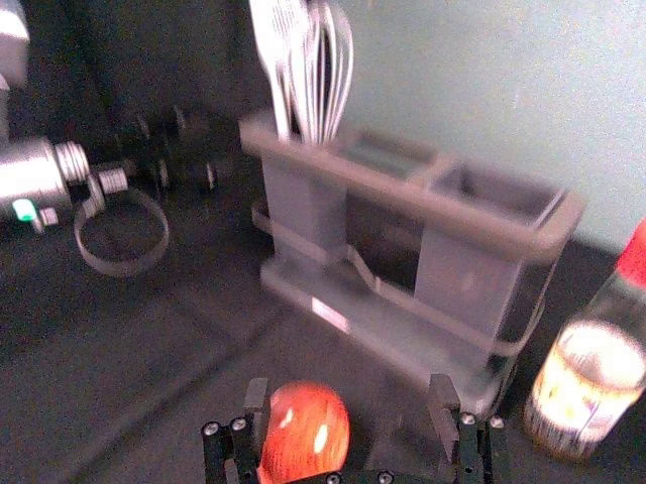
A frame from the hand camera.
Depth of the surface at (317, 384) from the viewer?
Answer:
315 millimetres
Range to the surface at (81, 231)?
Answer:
487 millimetres
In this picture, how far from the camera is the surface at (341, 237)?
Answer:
358 millimetres
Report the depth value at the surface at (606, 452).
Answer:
267 millimetres
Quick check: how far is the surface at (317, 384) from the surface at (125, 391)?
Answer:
153 millimetres
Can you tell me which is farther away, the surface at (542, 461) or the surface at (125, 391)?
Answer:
the surface at (125, 391)
